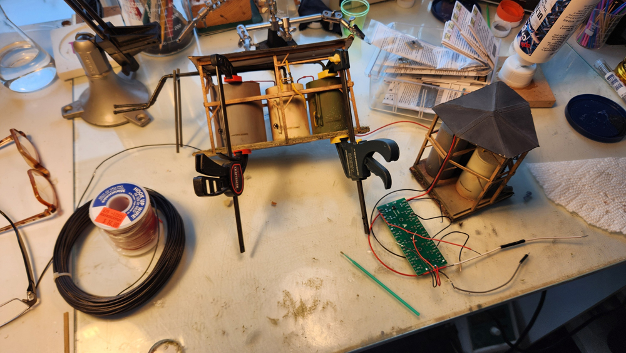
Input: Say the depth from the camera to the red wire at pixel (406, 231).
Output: 0.415 metres
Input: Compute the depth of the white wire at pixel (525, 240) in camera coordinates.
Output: 0.418 metres
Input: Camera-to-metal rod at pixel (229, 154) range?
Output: 0.400 metres
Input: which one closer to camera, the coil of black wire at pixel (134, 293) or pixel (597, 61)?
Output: the coil of black wire at pixel (134, 293)
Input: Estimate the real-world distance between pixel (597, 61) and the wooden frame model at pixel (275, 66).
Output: 0.452 metres
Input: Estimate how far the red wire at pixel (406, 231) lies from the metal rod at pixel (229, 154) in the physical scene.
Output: 0.192 metres
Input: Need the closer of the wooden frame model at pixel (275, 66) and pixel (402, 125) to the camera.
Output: the wooden frame model at pixel (275, 66)
